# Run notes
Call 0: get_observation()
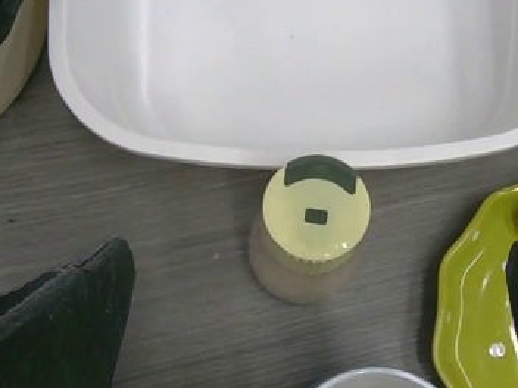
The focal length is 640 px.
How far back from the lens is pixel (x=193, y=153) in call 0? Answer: Around 31 centimetres
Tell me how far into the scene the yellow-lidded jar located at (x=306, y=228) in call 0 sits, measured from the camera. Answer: Around 27 centimetres
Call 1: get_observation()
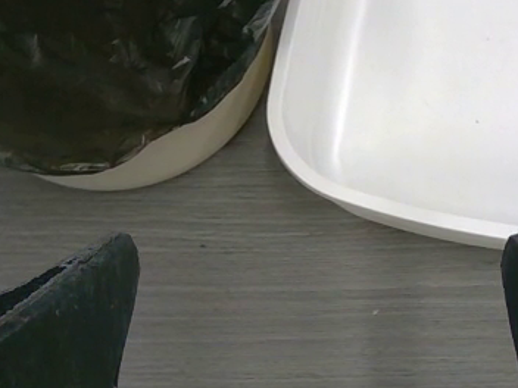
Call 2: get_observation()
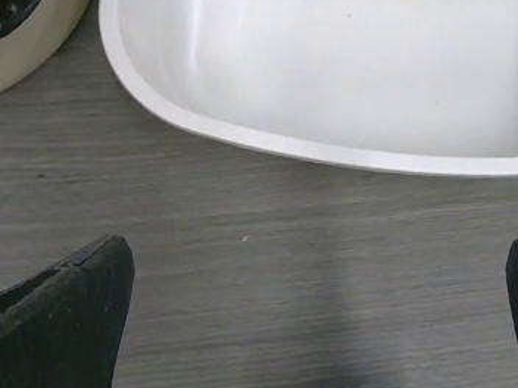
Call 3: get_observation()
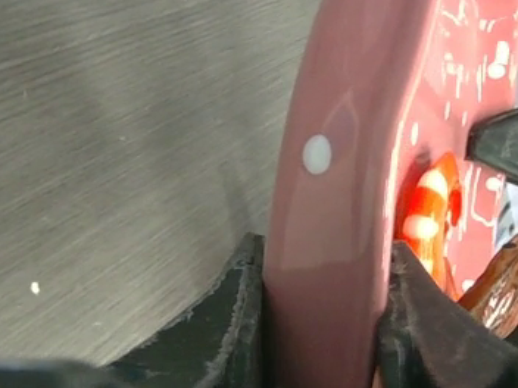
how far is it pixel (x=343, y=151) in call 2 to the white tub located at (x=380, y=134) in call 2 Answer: Around 9 centimetres
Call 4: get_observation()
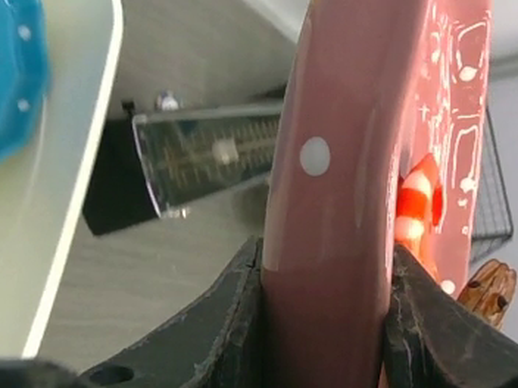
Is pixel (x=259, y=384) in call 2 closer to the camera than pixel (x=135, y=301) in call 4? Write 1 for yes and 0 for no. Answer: 1
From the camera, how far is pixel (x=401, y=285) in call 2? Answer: Around 35 centimetres
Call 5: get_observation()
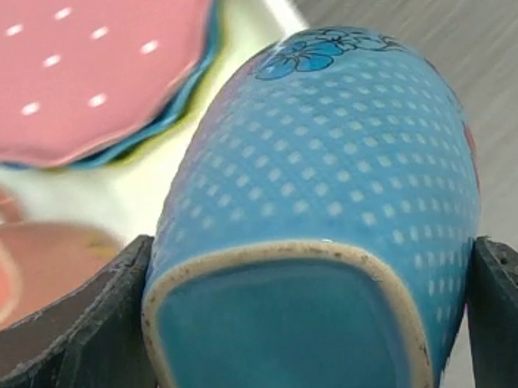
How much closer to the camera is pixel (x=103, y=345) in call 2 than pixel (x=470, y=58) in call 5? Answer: 26 centimetres
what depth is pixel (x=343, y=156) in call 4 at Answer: Around 11 centimetres
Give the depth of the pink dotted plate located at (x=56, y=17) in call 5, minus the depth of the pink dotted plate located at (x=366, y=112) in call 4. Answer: 30 centimetres
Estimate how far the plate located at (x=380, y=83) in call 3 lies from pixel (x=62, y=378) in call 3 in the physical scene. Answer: Around 8 centimetres
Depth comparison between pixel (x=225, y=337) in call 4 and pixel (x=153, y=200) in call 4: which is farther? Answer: Pixel (x=153, y=200) in call 4
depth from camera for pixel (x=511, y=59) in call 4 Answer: Around 91 centimetres
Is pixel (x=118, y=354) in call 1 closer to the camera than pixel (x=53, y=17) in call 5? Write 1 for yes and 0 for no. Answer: 1
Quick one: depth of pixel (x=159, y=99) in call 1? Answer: Around 31 centimetres
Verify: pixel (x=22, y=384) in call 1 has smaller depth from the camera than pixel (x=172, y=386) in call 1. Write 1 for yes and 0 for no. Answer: 1
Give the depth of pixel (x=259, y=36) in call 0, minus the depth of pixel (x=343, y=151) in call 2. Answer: 12 centimetres
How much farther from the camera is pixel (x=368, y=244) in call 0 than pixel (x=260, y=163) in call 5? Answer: 25 centimetres
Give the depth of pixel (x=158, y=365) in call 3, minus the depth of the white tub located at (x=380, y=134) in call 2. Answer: -29 centimetres
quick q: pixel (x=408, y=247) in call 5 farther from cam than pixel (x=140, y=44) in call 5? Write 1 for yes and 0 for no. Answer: 0
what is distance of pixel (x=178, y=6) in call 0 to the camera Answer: Around 41 centimetres
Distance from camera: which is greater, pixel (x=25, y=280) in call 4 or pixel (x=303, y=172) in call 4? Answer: Pixel (x=25, y=280) in call 4
